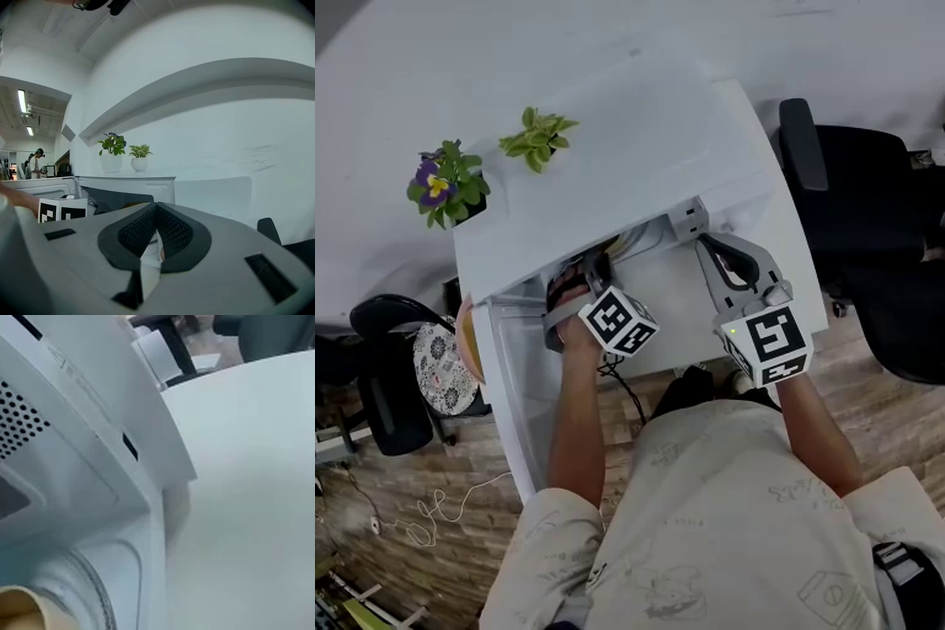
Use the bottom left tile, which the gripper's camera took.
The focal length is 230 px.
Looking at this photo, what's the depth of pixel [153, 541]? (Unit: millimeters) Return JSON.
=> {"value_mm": 169}
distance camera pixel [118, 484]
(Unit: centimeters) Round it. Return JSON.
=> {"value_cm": 16}
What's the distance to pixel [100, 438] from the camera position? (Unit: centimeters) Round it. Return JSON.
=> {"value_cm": 13}
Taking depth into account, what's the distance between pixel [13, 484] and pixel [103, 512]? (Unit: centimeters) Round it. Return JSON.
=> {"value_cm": 7}
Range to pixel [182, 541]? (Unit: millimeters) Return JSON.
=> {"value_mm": 205}
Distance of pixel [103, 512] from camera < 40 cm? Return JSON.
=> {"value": true}
